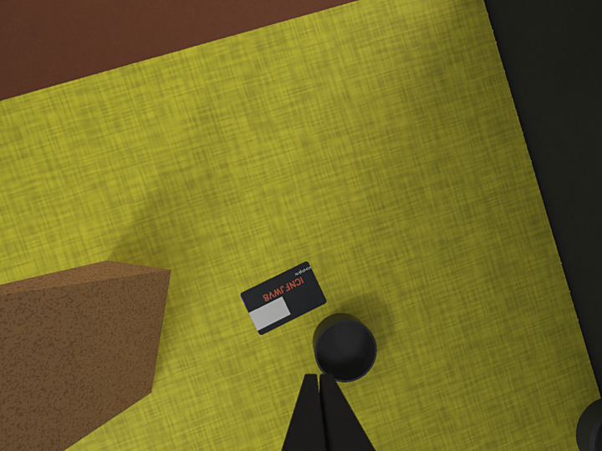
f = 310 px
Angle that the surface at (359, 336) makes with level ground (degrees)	0
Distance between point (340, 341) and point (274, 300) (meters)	0.09
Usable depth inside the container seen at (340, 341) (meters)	0.02
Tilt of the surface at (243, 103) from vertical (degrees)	90
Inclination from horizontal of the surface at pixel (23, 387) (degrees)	71
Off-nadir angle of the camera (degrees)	4
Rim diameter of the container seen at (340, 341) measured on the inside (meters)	0.06
